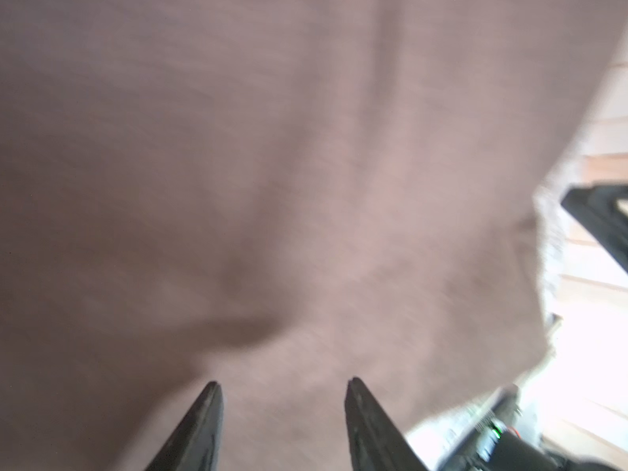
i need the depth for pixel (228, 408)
I'd say 122 mm.

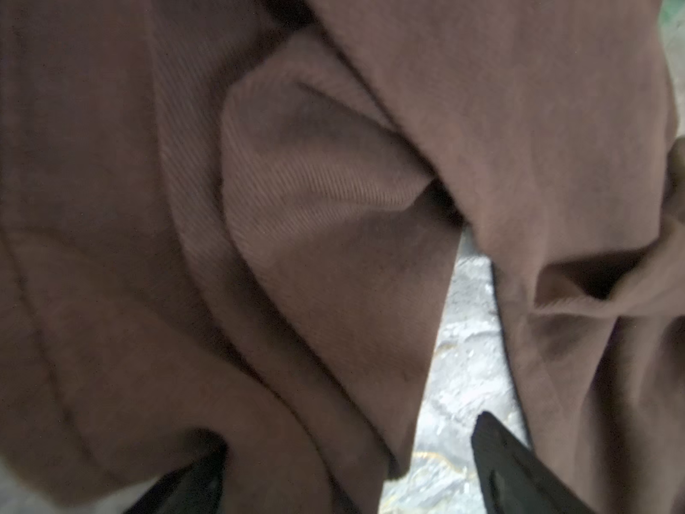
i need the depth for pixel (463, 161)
I'd say 82 mm.

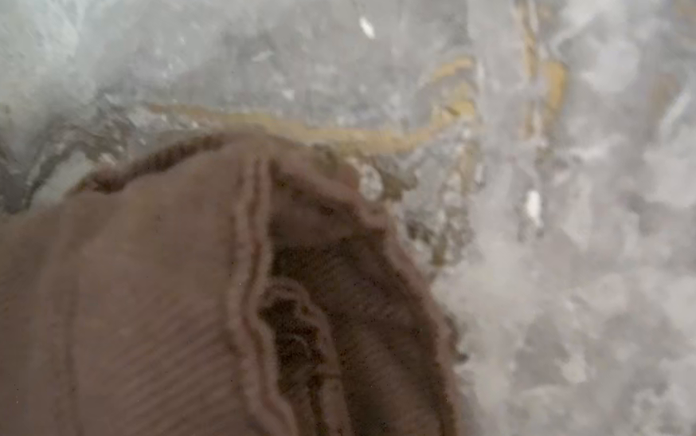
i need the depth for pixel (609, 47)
I'd say 76 mm.

